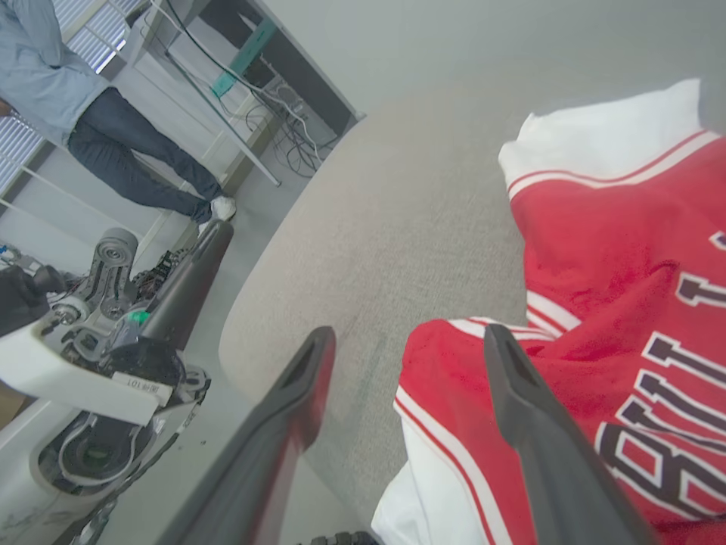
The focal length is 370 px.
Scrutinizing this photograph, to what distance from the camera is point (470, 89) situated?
17.48 inches

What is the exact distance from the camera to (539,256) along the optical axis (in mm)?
206

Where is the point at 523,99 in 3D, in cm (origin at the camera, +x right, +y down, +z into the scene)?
(15.3, -16.5, 35.2)

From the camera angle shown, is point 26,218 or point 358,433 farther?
point 26,218

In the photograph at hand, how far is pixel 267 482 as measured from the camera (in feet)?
0.21

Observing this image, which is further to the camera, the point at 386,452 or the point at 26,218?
the point at 26,218

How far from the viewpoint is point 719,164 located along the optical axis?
17.6 cm

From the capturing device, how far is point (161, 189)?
208.3 centimetres

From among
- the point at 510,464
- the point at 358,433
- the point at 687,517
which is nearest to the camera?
the point at 687,517

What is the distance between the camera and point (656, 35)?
28.3 centimetres

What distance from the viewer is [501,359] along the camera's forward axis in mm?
87

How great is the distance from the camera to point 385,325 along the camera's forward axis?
314 millimetres

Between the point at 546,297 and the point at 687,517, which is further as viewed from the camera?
the point at 546,297

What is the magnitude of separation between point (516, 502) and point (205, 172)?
2.39m

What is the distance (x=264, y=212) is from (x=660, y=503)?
2.06 meters

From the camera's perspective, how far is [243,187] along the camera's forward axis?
8.349ft

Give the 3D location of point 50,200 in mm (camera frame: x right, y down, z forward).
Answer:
(-1594, -365, 2073)

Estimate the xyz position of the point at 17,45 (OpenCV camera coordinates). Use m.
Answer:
(-1.298, -0.850, 1.530)

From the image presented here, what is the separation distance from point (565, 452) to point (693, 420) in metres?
0.12

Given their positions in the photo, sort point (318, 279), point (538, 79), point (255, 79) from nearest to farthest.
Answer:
1. point (538, 79)
2. point (318, 279)
3. point (255, 79)

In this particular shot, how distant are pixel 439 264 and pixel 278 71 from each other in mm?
1621

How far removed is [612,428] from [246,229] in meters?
2.12

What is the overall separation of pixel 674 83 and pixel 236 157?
2.74 meters
